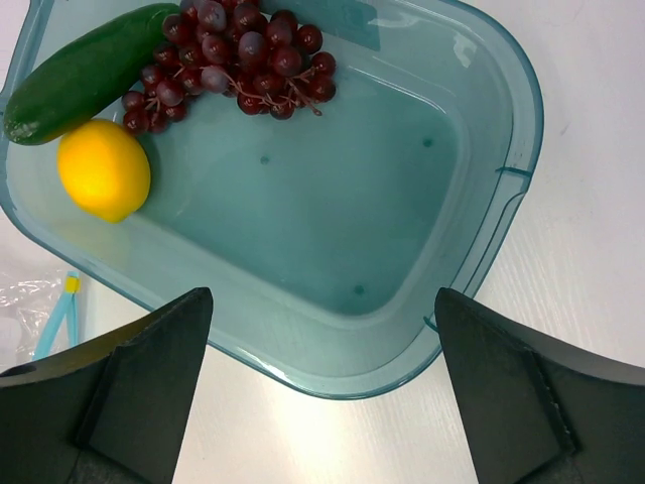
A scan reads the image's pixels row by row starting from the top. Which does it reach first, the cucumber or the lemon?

the cucumber

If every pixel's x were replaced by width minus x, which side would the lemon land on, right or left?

right

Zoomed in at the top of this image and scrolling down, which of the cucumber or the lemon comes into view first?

the cucumber

